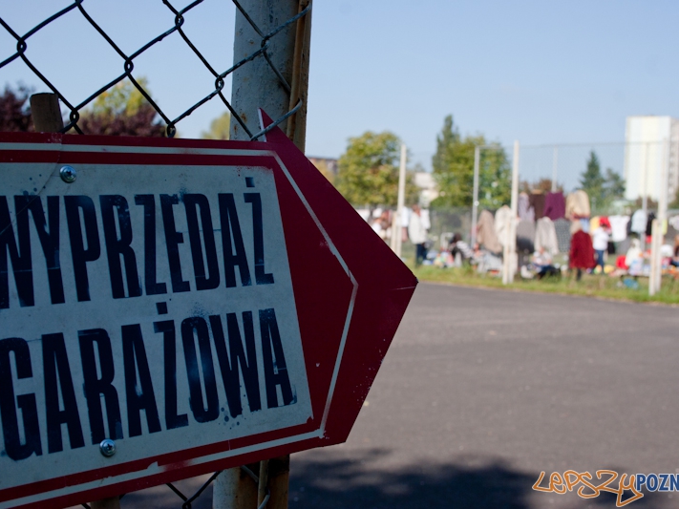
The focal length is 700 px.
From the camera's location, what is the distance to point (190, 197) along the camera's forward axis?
3.56 ft

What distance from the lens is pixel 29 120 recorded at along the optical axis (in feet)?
30.2

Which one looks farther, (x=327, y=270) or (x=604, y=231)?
(x=604, y=231)

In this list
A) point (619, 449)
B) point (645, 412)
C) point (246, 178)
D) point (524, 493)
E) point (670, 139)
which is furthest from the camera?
point (670, 139)

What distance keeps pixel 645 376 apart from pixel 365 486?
13.7 ft

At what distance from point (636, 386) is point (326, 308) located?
6.21 metres

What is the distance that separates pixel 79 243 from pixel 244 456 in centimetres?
40

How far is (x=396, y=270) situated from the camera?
126 centimetres

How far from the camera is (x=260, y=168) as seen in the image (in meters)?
1.17

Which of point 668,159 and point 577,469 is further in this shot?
point 668,159

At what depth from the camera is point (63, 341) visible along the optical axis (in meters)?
0.94

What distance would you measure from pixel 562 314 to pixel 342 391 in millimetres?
11190

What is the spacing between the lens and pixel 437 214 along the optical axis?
20.9 metres

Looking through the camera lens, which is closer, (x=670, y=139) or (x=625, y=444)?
(x=625, y=444)

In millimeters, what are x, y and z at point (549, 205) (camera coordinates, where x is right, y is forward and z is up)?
(4951, 16586, 1148)

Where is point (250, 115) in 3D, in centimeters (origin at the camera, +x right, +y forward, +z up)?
(-16, 124, 25)

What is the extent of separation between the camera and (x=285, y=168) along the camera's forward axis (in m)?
1.20

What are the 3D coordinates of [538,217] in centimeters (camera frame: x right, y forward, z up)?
(477, 1692, 90)

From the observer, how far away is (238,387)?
108cm

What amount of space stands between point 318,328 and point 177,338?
25 centimetres

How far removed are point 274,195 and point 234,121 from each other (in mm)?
178

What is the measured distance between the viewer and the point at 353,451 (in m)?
4.68

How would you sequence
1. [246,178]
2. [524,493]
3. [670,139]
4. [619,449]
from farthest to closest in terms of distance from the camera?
[670,139], [619,449], [524,493], [246,178]
